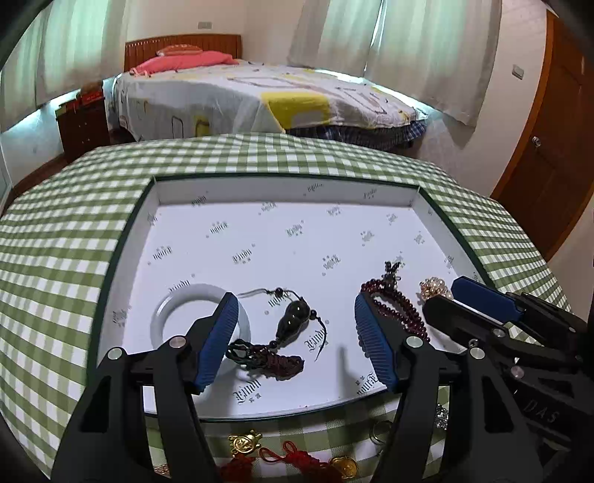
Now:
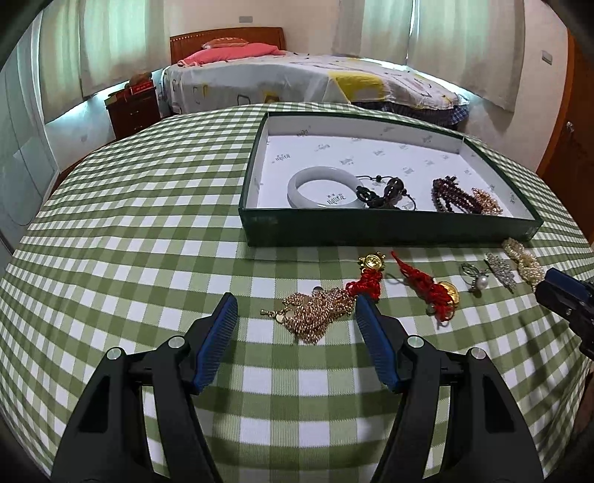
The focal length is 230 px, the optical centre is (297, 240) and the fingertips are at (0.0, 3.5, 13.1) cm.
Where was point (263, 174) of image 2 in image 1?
[135, 287]
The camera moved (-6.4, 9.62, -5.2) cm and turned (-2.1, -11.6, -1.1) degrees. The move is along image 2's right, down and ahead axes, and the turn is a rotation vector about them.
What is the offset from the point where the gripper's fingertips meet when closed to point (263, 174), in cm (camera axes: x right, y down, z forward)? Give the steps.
Same point in image 1: (135, 287)
Lens distortion: too large to triangulate
Depth by eye: about 22.3 cm
Right of the camera: about -3.4 cm
Down from the camera: about -6.6 cm
Offset = (right, down, depth) - fingertips = (-3.4, -6.6, 22.3) - (0.0, 3.5, 13.1) = (-3.4, -10.1, 9.2) cm
Would the fingertips close on that exact spot? no
